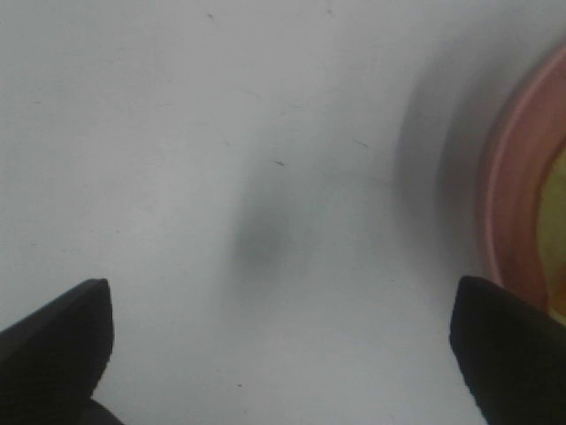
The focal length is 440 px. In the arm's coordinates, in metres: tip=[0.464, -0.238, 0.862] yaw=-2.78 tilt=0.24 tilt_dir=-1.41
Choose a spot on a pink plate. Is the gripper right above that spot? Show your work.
Pink plate: pixel (500, 204)
Where the gripper would land: (267, 226)
Gap right in the picture ≈ 0.116 m
Gap up in the picture ≈ 0.014 m
Picture right, in the arm's axes = (cos(yaw), sin(yaw)) = (cos(-2.78), sin(-2.78)) = (-0.935, -0.354)
Picture up, in the arm's axes = (-sin(yaw), cos(yaw)) = (0.354, -0.935)
Move = gap right × picture right + gap up × picture up = 0.116 × (-0.935, -0.354) + 0.014 × (0.354, -0.935) = (-0.104, -0.054) m
Goal = tip + move = (0.464, -0.238) + (-0.104, -0.054) = (0.360, -0.292) m
Distance to move = √((-0.104)² + (-0.054)²) = 0.117 m
Lined up (within 0.02 m)? 0.117 ≥ 0.02, so no
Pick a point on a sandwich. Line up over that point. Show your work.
Sandwich: pixel (559, 230)
Where the gripper would land: (267, 226)
Gap right in the picture ≈ 0.136 m
Gap up in the picture ≈ 0.004 m
Picture right, in the arm's axes = (cos(yaw), sin(yaw)) = (cos(-2.78), sin(-2.78)) = (-0.935, -0.354)
Picture up, in the arm's axes = (-sin(yaw), cos(yaw)) = (0.354, -0.935)
Move = gap right × picture right + gap up × picture up = 0.136 × (-0.935, -0.354) + 0.004 × (0.354, -0.935) = (-0.126, -0.052) m
Goal = tip + move = (0.464, -0.238) + (-0.126, -0.052) = (0.338, -0.290) m
Distance to move = √((-0.126)² + (-0.052)²) = 0.136 m
Lined up to begin with (within 0.02 m)? 0.136 ≥ 0.02, so no
